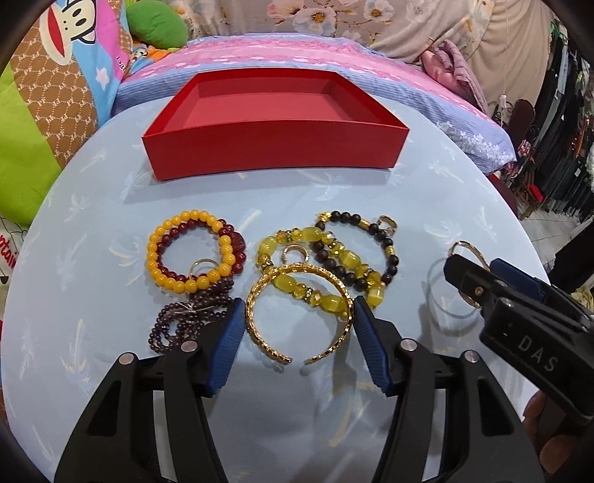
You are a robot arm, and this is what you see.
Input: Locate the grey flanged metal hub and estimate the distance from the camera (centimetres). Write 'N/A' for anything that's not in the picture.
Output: N/A
Input: So how far is point column 119, row 162 from point column 213, row 68?
Output: 30 cm
Input: Does this frame include the empty red box?
Output: yep
